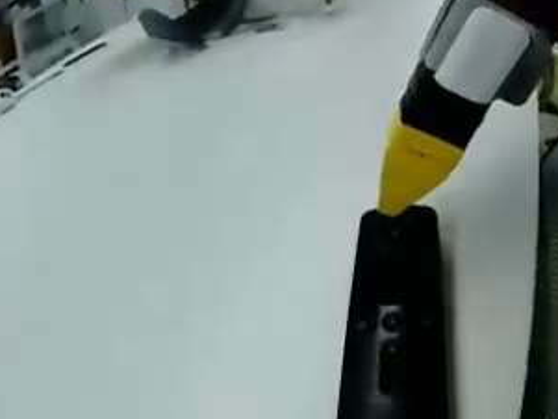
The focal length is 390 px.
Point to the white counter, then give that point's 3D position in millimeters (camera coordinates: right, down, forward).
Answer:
[117,310], at (-91, 50, 196)

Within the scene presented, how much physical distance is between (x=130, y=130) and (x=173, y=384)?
0.281 meters

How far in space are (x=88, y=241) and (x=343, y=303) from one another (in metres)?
0.184

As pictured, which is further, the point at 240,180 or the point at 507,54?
the point at 240,180

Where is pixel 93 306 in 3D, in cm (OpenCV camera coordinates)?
(-10.9, 5.0, 20.2)

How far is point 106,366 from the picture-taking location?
0.561 ft

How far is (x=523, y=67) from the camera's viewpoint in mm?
107

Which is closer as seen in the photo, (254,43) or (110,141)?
(110,141)

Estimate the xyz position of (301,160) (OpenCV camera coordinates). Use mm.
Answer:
(14, -32, 258)

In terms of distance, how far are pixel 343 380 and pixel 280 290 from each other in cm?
6.6

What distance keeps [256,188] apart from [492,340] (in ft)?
0.534

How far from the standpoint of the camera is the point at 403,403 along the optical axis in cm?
10.4

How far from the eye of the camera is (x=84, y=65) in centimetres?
73.0

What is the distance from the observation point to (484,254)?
16.7 cm

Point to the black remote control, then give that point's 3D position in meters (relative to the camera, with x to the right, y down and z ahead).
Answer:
(399,384), at (0.035, 0.055, 0.109)

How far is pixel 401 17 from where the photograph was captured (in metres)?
0.508

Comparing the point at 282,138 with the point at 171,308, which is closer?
the point at 171,308

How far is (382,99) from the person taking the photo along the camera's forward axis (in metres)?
0.307

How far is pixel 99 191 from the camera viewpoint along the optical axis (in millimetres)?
295
